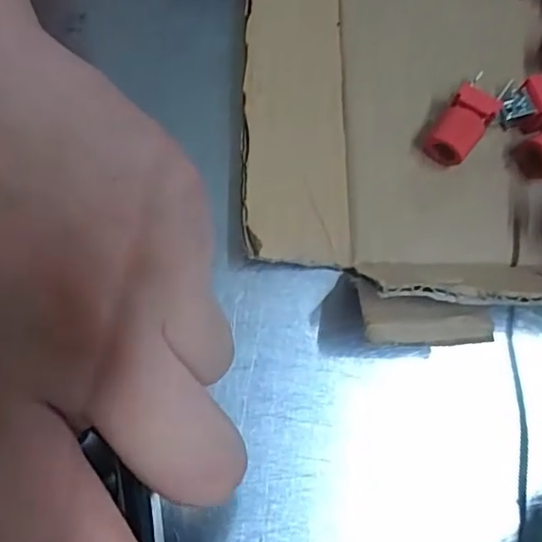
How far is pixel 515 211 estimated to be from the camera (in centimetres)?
18.1

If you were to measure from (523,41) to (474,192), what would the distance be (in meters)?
0.063

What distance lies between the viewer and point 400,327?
15.0 cm

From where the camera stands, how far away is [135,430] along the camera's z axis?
0.366ft

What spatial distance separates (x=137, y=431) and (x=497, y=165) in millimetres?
141

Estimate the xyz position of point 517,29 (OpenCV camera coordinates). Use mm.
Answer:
(89, -88, 199)

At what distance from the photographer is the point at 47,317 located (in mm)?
102

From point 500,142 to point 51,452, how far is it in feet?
0.535

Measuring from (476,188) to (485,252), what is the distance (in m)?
0.021

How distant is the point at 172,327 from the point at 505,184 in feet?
0.402

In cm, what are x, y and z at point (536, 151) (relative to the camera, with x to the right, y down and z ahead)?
(8.2, -3.7, 17.5)

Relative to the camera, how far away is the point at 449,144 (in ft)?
0.567

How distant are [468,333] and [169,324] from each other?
0.079 metres

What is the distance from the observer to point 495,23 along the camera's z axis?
0.657ft

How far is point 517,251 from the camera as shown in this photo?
179mm

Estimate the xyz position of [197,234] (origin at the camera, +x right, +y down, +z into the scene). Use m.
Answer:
(-0.018, -0.009, 0.131)

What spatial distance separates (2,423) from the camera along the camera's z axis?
99 millimetres

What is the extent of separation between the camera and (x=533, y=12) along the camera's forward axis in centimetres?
20.1
